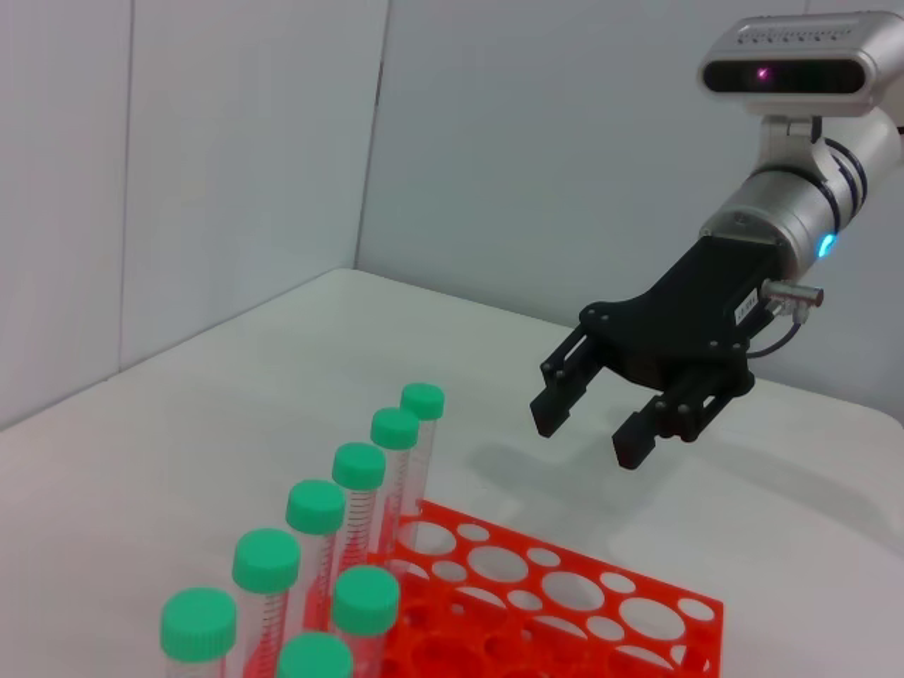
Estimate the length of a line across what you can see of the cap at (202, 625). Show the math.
Real size ≈ 2.0 cm
Opposite edges: (161, 625), (235, 625)
Size in the image = 235 − 161 = 74 px
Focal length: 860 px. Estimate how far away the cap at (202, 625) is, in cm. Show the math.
Depth = focal length × real size ÷ size in the image = 860 × 2.0 ÷ 74 = 23.2 cm
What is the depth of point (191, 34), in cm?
60.8
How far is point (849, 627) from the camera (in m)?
0.497
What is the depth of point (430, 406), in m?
0.406
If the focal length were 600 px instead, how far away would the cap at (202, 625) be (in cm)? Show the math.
Depth = focal length × real size ÷ size in the image = 600 × 2.0 ÷ 74 = 16.2 cm
